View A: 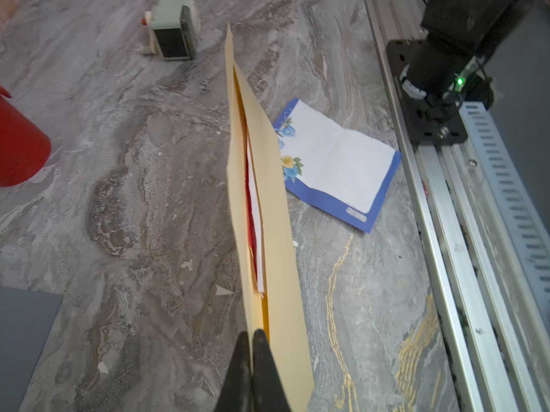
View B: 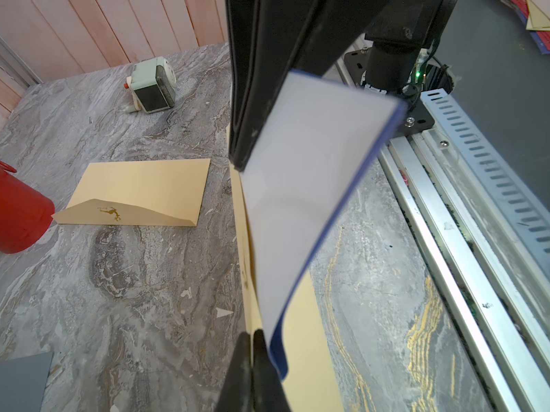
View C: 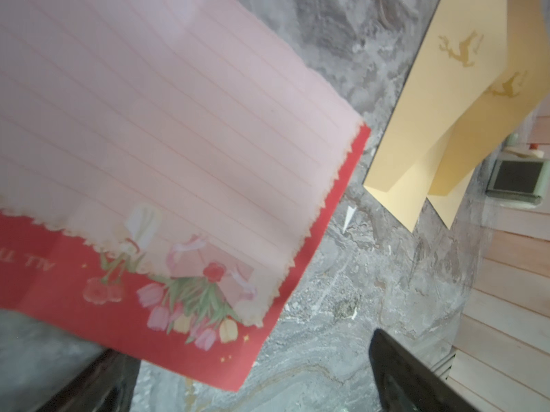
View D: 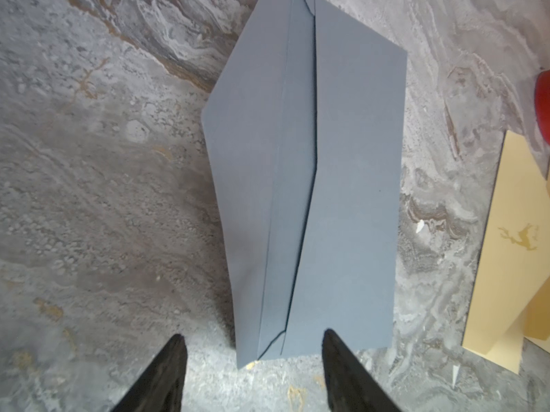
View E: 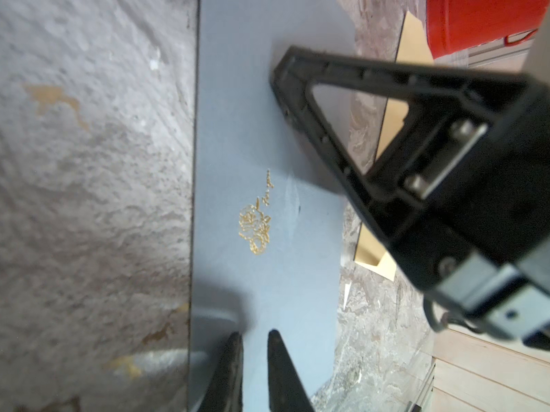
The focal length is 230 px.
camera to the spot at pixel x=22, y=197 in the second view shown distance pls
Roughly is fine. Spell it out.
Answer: eleven inches
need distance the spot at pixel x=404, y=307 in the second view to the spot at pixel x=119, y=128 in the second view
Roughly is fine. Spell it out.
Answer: twenty inches
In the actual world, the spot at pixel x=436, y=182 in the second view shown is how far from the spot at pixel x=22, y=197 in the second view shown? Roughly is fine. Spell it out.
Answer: twenty-one inches
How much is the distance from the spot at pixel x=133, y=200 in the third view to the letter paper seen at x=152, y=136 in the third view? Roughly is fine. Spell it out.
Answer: one inch
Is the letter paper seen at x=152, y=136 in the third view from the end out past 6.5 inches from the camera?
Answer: no
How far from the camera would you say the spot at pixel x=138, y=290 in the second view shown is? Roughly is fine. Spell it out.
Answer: ten inches
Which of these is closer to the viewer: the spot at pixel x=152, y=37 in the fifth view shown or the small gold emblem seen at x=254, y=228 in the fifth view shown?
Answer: the spot at pixel x=152, y=37 in the fifth view shown
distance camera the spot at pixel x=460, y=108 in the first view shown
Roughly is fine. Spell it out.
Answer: fourteen inches
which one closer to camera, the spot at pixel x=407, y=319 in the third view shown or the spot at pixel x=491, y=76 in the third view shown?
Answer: the spot at pixel x=491, y=76 in the third view shown
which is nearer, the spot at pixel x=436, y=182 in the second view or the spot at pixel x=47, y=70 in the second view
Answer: the spot at pixel x=436, y=182 in the second view
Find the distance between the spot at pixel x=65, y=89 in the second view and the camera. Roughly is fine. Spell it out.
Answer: nineteen inches
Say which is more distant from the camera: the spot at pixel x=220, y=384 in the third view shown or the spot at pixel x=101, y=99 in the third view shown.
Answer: the spot at pixel x=220, y=384 in the third view shown
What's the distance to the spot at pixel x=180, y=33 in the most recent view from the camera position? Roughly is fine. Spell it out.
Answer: three inches
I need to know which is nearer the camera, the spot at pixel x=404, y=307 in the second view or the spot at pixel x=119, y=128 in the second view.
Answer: the spot at pixel x=404, y=307 in the second view
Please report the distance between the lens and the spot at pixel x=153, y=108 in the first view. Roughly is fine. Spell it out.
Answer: thirteen inches
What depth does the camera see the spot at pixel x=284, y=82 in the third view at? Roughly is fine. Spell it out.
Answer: four inches
